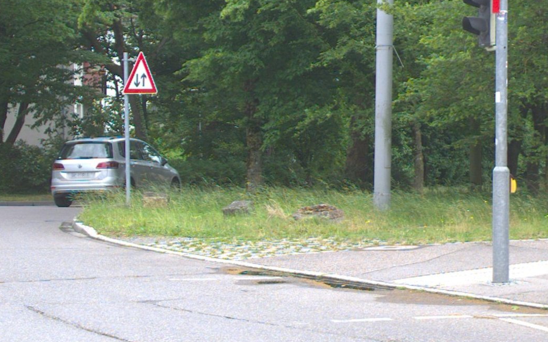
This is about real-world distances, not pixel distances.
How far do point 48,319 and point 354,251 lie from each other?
284 inches

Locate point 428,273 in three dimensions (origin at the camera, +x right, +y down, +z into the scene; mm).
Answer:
(1580, 1038, 18229)

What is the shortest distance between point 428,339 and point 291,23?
1932 centimetres

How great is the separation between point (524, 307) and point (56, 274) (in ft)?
18.0

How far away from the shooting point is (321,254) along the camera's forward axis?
20881 mm

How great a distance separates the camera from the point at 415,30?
95.8 ft

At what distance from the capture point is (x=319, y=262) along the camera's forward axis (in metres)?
19.9

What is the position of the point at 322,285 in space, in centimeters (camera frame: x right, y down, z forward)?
(48, 113, 1780)

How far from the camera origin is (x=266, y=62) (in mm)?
30957

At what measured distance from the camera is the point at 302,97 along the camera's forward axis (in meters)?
31.4

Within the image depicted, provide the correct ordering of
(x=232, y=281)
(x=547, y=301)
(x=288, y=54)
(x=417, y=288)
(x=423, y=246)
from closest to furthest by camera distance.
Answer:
1. (x=547, y=301)
2. (x=417, y=288)
3. (x=232, y=281)
4. (x=423, y=246)
5. (x=288, y=54)

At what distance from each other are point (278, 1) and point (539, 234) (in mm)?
9192

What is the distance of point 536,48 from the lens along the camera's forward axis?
2469 centimetres

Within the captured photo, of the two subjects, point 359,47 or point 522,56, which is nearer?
point 522,56

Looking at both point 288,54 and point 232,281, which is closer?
point 232,281

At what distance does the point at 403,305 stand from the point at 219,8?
18.5m

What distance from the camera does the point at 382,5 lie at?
2835 centimetres

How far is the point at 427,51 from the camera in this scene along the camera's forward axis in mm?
29409

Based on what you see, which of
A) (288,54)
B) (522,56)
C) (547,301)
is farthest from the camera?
(288,54)

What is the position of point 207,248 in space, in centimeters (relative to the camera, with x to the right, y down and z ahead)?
(-83, 96, 2251)

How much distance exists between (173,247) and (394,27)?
560 cm

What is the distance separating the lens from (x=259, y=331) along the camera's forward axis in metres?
13.5
